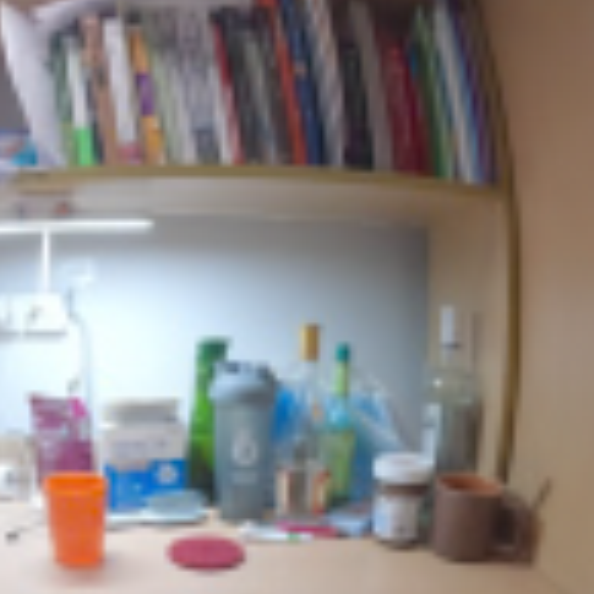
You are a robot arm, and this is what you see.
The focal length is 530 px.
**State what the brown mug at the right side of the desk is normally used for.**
It is normally used for drinking beverages such as coffee or tea.

**Could you check which is nearer to the camera, the orange cup seen at (x=70, y=505) or the flat red disc seen at (x=211, y=548)? Return JSON.**
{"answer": "orange cup"}

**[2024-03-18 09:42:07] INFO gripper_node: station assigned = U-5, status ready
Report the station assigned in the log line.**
U-5

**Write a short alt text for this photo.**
A cluttered desk with bottles, cups and containers sits beneath a shelf packed with books.

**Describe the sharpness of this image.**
The image is blurry and low in resolution, so fine details and label text can't be made out.

